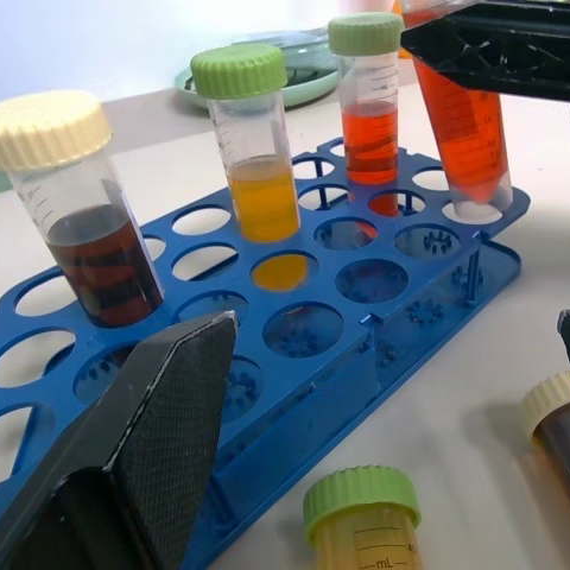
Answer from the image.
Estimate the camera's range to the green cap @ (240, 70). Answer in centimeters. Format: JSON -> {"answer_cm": 16.9}
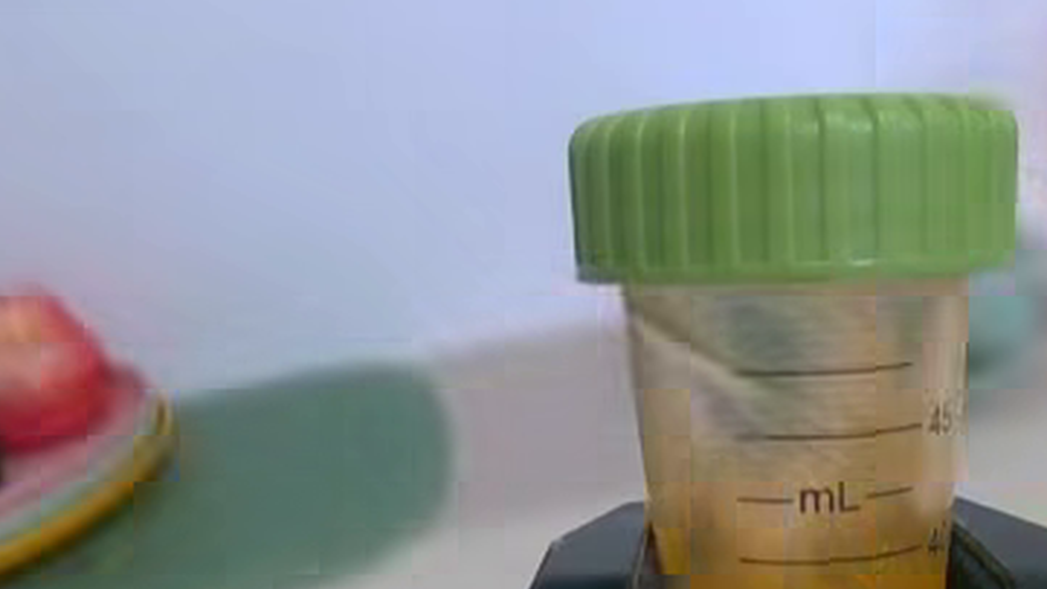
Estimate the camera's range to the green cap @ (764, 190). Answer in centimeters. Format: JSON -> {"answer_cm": 7.8}
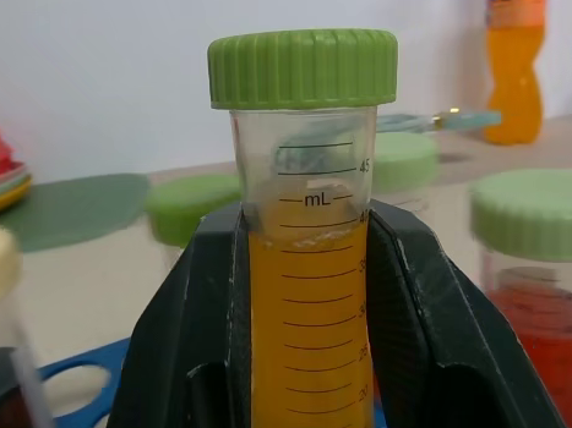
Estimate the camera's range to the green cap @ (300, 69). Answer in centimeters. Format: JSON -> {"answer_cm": 7.8}
